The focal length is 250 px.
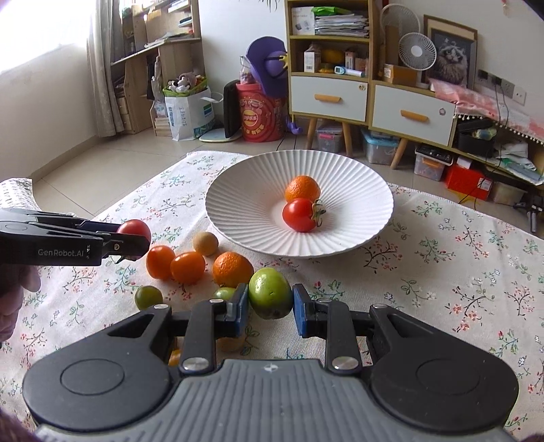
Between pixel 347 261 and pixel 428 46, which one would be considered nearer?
pixel 347 261

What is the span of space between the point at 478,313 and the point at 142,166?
1.506 meters

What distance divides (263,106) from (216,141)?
353 millimetres

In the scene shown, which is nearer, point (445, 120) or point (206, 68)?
point (445, 120)

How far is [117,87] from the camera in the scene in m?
1.572

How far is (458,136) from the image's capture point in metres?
0.774

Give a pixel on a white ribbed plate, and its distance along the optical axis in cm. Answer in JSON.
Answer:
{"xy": [245, 204], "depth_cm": 29.1}

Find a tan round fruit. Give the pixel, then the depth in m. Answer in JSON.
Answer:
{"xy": [205, 243], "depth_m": 0.249}

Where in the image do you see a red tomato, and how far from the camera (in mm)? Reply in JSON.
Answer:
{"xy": [299, 215], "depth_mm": 251}

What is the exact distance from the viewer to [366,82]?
854mm

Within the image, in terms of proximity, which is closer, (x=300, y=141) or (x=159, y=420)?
(x=159, y=420)

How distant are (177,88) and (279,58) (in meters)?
0.642

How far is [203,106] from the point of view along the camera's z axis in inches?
55.23

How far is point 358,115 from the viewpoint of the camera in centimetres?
96.9

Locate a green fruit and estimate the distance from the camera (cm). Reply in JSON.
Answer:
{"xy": [270, 296], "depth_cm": 12.7}

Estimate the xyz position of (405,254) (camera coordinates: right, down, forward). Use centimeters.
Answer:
(14.4, 2.5, 24.1)

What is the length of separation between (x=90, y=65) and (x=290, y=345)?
2386mm

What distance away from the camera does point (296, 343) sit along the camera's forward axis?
7.02 inches

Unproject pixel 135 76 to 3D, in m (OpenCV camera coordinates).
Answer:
(-1.108, -1.277, 1.586)

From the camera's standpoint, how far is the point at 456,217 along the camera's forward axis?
0.279 meters

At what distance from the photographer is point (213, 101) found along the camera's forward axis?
1.331 meters
